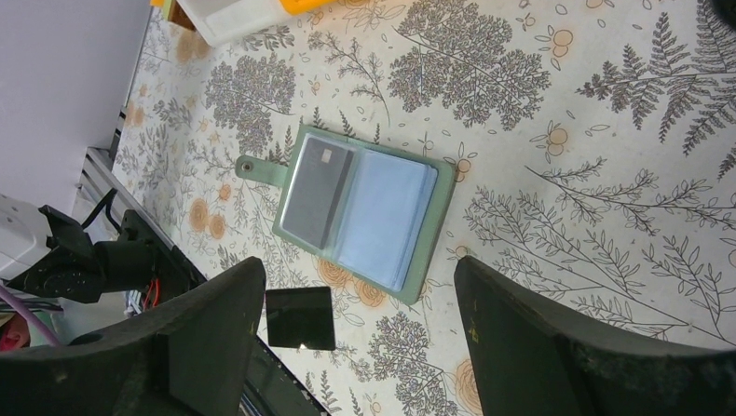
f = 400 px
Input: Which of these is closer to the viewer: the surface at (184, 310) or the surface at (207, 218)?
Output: The surface at (184, 310)
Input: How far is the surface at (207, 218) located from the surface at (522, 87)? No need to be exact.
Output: 14 inches
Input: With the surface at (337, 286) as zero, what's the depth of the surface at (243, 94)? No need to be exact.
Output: 4 inches
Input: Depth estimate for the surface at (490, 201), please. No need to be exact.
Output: 10 inches
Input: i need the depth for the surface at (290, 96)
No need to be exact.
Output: 15 inches
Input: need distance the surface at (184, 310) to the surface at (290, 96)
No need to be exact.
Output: 13 inches
